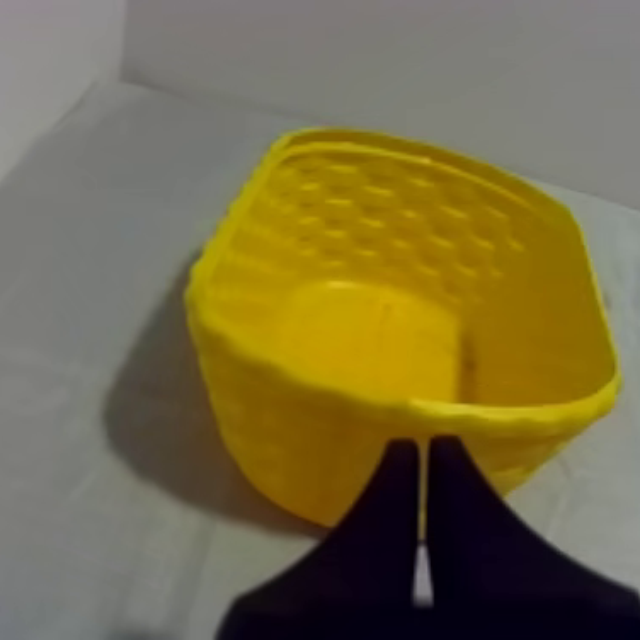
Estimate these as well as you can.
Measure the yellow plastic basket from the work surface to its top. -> Its top is 4.5 in up.
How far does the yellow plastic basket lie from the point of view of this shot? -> The camera is 18.1 in from the yellow plastic basket.
